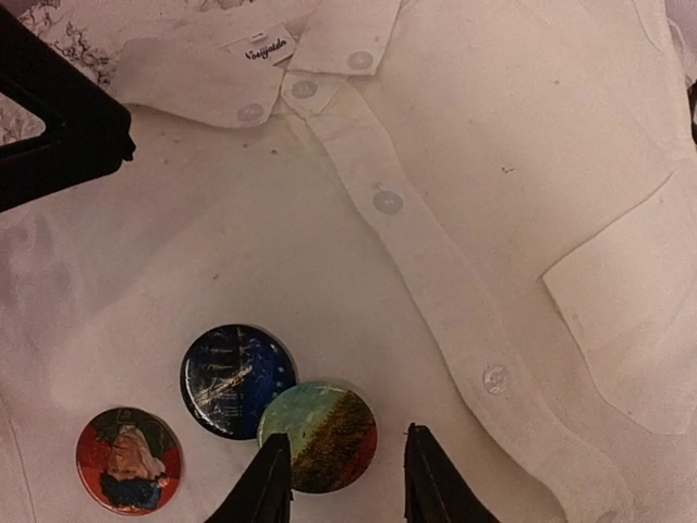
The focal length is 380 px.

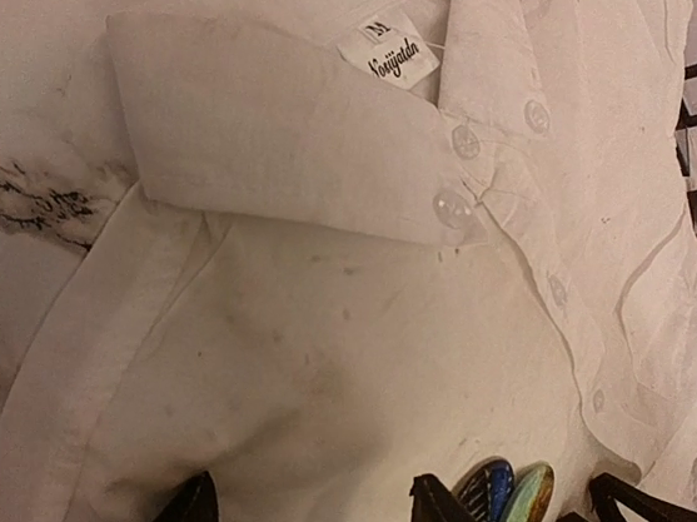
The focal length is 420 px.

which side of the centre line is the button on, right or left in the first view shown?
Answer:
Left
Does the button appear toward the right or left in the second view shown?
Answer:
Right
